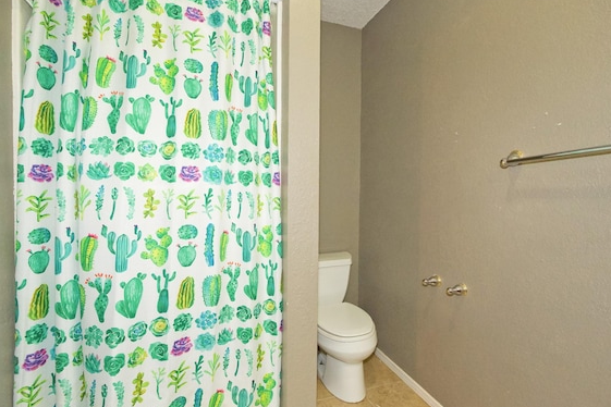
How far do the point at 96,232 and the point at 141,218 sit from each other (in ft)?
0.55

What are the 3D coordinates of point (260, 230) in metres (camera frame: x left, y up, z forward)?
(0.21, -0.12, 1.28)

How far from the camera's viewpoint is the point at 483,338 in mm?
1302

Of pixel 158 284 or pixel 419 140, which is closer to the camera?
pixel 158 284

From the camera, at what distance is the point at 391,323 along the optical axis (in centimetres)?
195

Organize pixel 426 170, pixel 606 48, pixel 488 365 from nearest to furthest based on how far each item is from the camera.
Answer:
1. pixel 606 48
2. pixel 488 365
3. pixel 426 170

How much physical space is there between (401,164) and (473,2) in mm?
911

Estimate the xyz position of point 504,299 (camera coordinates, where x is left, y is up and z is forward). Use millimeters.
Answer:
(-890, -429, 1210)

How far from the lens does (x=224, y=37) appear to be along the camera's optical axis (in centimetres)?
123

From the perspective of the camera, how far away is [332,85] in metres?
2.24

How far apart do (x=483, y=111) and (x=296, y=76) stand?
0.91 meters

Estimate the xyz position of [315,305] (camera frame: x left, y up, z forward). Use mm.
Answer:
(-47, -467, 1261)

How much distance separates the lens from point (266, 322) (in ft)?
4.26

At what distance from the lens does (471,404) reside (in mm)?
1366

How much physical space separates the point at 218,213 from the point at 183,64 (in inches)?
26.2

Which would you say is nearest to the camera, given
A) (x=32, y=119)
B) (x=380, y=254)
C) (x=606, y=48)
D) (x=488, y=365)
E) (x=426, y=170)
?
(x=606, y=48)

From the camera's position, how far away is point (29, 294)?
1.07m

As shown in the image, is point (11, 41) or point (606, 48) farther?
point (11, 41)

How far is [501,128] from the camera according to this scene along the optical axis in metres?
1.23

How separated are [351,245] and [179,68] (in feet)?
5.76

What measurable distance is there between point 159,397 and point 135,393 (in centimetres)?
10

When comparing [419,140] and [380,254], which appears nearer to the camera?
[419,140]

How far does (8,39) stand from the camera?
1066 mm
